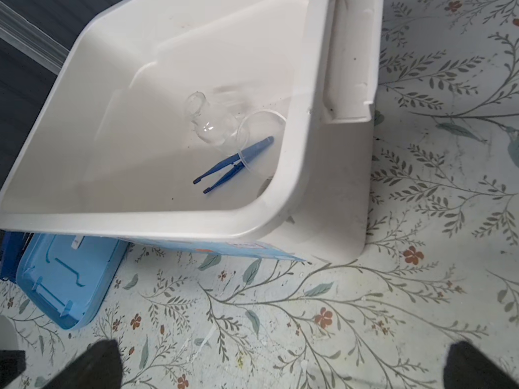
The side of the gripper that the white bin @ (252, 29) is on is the left.
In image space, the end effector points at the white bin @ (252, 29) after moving up.
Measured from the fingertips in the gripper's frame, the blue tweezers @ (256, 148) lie 0.029m left, 0.074m down and 0.310m forward.
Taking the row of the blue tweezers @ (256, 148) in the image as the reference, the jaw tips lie below it.
